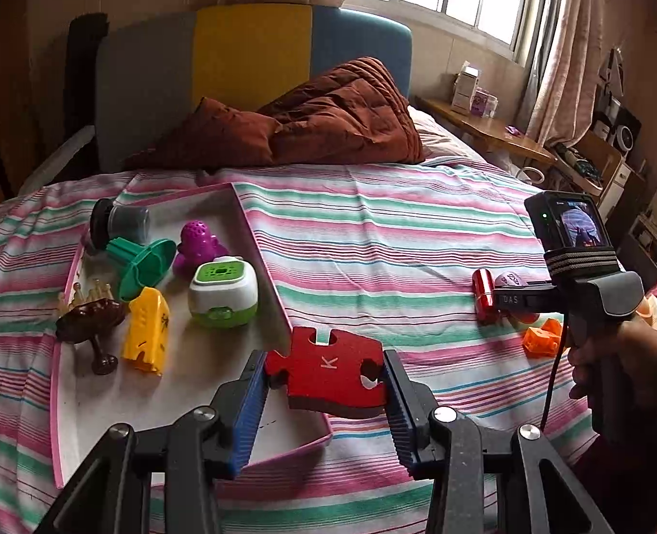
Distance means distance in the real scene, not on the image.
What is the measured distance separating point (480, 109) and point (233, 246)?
1342 mm

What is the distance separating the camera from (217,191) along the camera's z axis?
0.324m

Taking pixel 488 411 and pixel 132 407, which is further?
pixel 488 411

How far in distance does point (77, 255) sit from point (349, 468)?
30.9 cm

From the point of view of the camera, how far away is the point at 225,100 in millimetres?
784

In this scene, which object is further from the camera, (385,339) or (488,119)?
(488,119)

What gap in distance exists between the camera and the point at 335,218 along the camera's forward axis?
359mm

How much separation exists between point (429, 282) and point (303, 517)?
9.87 inches

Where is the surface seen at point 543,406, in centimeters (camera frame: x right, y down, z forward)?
(20.2, 12.6, 19.9)

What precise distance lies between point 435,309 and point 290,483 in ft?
0.668

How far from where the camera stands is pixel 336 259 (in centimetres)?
30.5

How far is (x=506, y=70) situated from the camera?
3.742ft

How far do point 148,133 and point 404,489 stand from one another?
3.501 feet

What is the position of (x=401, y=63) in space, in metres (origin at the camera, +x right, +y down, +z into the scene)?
(0.257, -0.717, 0.838)

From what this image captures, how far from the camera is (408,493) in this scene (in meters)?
0.143

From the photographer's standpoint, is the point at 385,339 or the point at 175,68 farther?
the point at 175,68

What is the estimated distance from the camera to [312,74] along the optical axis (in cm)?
80.2

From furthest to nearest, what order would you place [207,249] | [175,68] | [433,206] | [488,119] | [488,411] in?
[488,119] > [175,68] > [433,206] > [207,249] > [488,411]

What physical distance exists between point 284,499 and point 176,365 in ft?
0.400

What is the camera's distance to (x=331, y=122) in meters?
0.441

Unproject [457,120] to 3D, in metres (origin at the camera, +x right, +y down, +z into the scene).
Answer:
(0.474, -0.541, 0.919)

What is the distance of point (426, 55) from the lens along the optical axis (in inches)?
41.52

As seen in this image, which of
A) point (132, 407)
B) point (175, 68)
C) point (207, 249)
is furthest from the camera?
point (175, 68)
